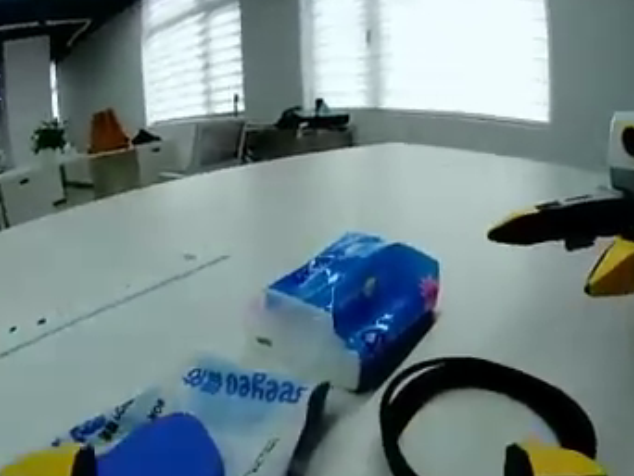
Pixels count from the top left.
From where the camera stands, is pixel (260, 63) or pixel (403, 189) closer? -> pixel (403, 189)
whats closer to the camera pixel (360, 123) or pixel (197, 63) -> pixel (360, 123)
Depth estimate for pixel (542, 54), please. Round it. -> 6 ft
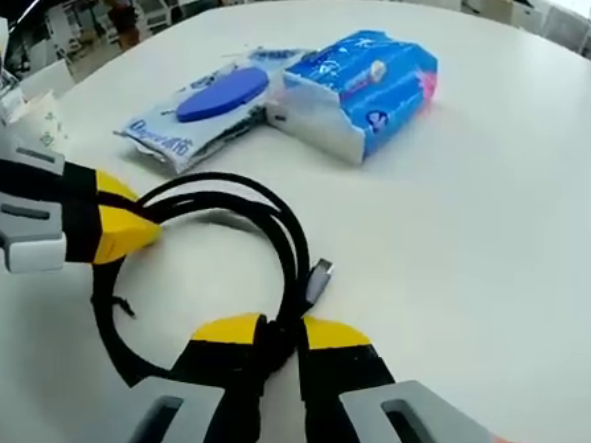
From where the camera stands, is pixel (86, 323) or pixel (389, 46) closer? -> pixel (86, 323)
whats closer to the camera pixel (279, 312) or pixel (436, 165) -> pixel (279, 312)
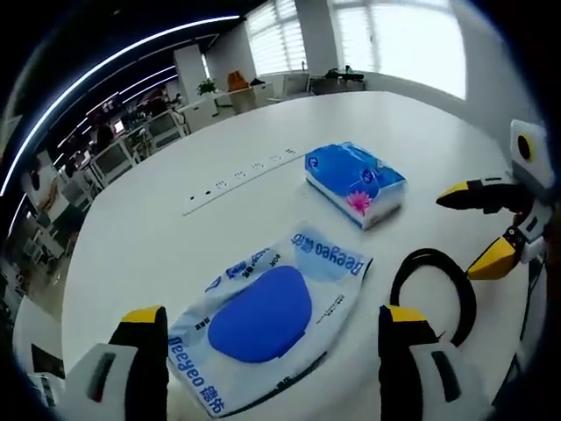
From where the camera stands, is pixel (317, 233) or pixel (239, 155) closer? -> pixel (317, 233)
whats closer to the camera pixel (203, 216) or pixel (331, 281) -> pixel (331, 281)
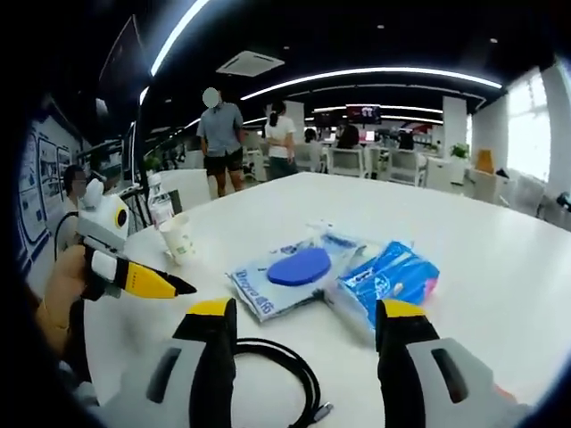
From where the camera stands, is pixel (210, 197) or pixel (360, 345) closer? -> pixel (360, 345)
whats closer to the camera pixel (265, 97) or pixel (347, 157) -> pixel (347, 157)
